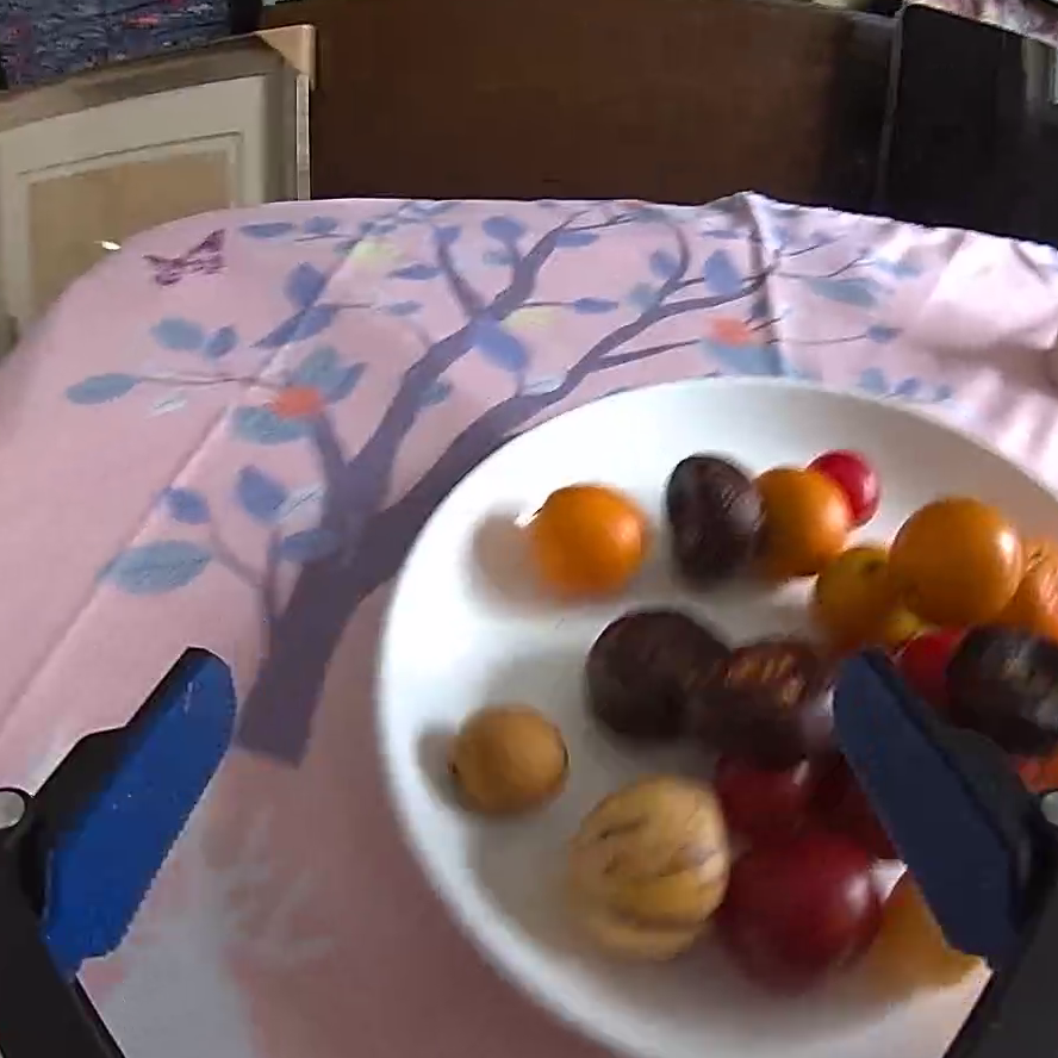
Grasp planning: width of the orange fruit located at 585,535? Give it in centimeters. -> It's about 3.6 centimetres across.
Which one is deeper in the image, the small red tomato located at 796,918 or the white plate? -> It would be the white plate.
